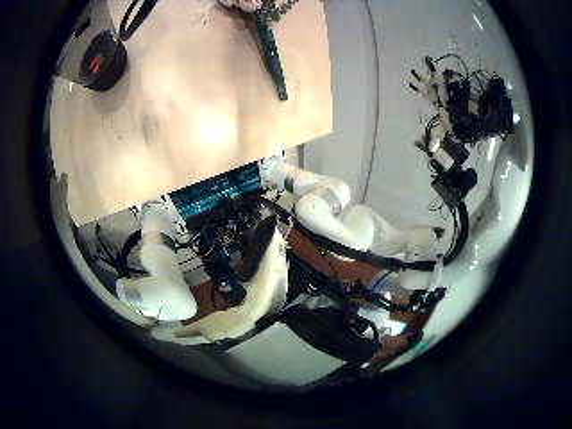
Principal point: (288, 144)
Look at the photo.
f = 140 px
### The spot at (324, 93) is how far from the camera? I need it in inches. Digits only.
24.7

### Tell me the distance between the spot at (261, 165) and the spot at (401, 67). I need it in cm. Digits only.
106.9

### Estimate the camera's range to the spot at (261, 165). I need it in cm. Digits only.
49.9

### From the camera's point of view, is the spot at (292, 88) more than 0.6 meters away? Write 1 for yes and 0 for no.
0

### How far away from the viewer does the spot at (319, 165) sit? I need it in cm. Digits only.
142.3

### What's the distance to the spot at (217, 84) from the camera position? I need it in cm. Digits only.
30.8

